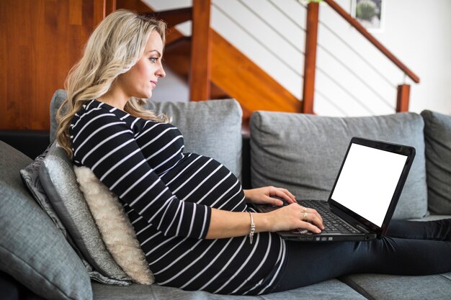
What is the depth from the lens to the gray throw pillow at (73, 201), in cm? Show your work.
Edge pixels: (46, 148), (126, 285)
Real span across the line of sight ~ 37.7 cm
Apparent span = sqrt((126 - 46)**2 + (285 - 148)**2) = 159 px
Focal length ~ 410 px
Distance = focal length * real span / apparent span = 410 * 37.7 / 159 = 97.2 cm
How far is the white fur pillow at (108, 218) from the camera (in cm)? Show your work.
Edge pixels: (87, 168), (139, 284)
Real span across the line of sight ~ 31.6 cm
Apparent span = sqrt((139 - 87)**2 + (284 - 168)**2) = 127 px
Distance = focal length * real span / apparent span = 410 * 31.6 / 127 = 102.0 cm
